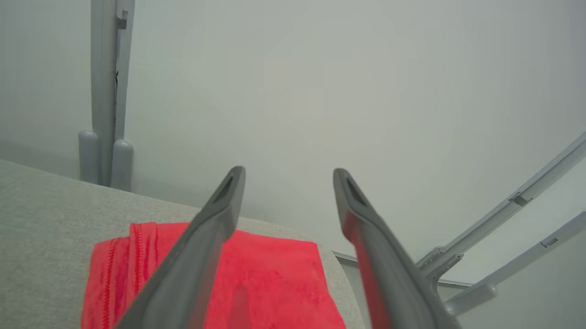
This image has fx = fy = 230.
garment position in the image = column 257, row 279
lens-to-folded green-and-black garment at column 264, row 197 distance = no folded green-and-black garment visible
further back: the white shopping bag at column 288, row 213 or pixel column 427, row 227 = white shopping bag not found
